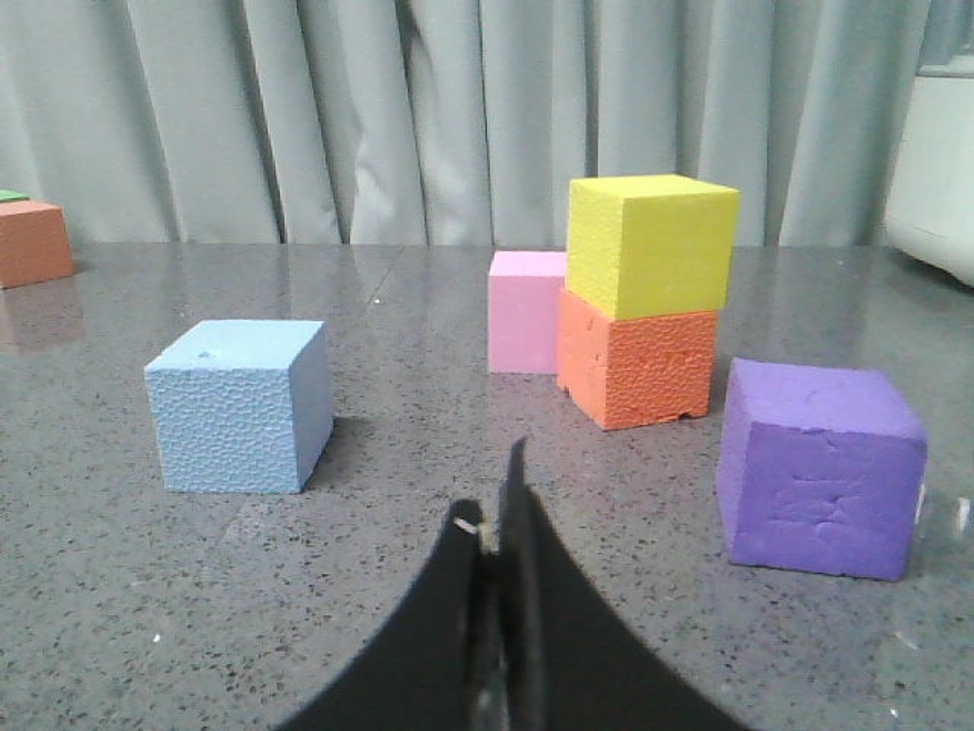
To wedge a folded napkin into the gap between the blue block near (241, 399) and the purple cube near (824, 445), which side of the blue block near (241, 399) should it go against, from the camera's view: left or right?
right
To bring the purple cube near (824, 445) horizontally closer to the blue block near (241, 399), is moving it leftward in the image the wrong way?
no
